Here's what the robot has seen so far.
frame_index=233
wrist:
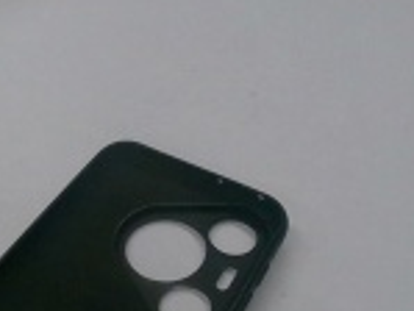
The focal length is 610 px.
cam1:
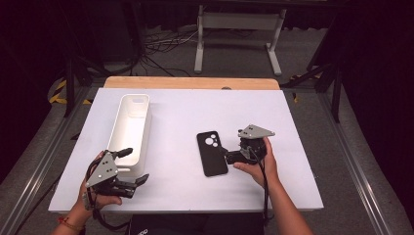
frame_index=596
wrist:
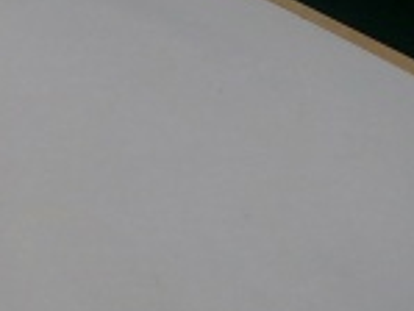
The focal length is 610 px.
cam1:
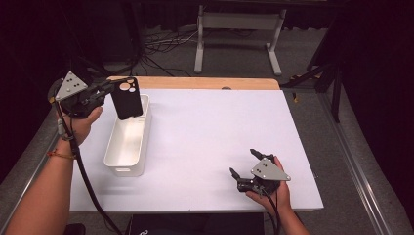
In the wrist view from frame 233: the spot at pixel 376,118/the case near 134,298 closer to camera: the case near 134,298
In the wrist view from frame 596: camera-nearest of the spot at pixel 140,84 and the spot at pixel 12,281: the spot at pixel 12,281
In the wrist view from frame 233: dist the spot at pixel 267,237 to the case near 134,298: 0.055 meters
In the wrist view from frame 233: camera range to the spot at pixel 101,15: 0.323 meters
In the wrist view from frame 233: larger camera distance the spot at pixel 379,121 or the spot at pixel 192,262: the spot at pixel 379,121
